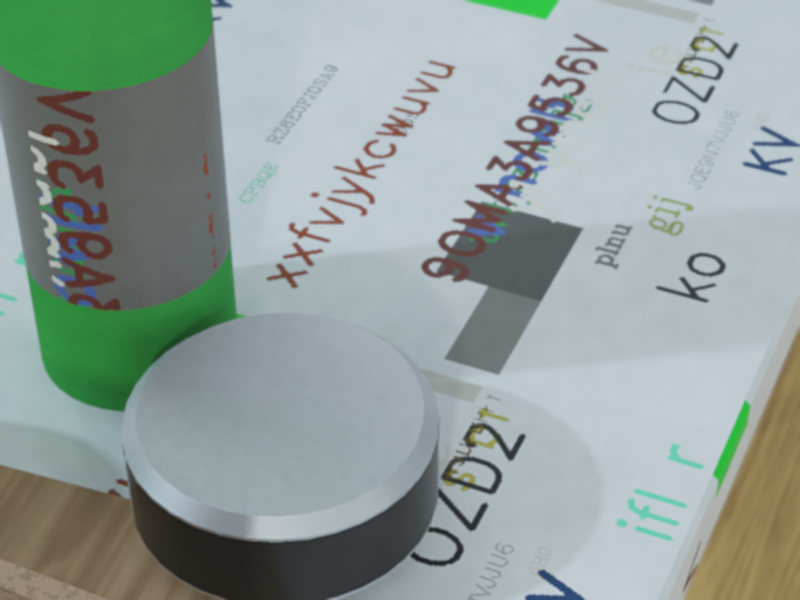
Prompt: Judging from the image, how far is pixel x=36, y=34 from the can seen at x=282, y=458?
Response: 125 mm

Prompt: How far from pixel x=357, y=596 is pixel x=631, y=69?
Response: 261 mm

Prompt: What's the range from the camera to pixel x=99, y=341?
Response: 555 mm

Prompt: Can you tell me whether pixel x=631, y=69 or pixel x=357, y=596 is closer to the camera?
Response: pixel x=357, y=596

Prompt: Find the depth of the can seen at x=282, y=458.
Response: 507 mm

